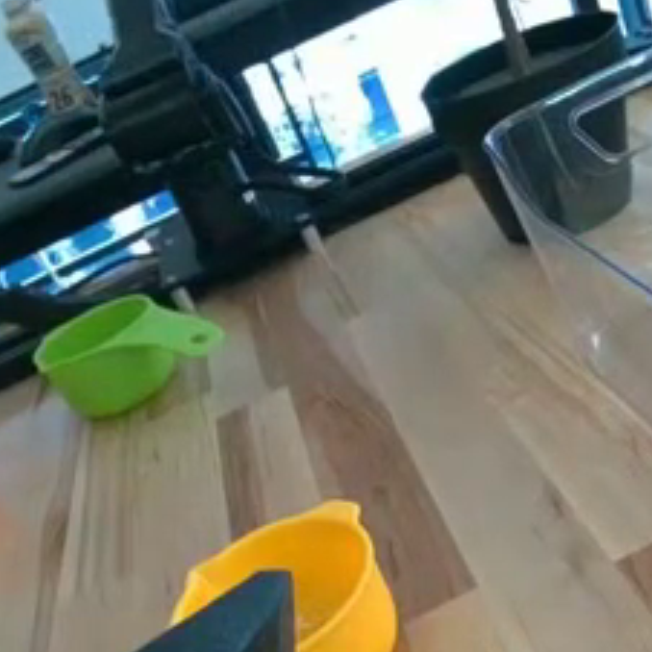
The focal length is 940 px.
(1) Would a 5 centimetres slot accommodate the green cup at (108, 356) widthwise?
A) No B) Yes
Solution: A
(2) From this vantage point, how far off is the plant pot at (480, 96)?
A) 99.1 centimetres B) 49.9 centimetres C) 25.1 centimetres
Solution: B
